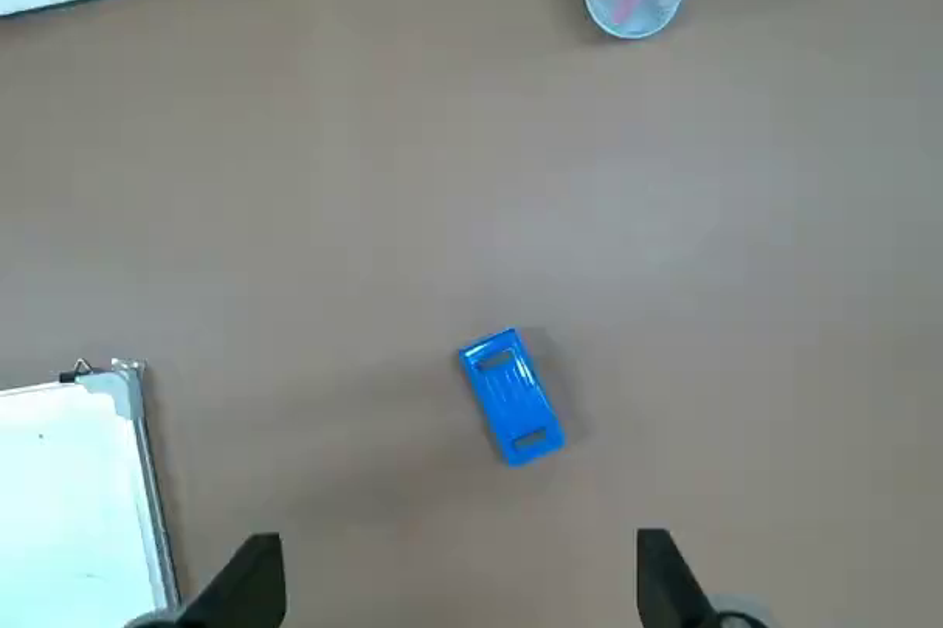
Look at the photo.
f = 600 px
Operator: how far is the blue eraser away from the gripper tips
A: 20 centimetres B: 34 centimetres
Robot: B: 34 centimetres
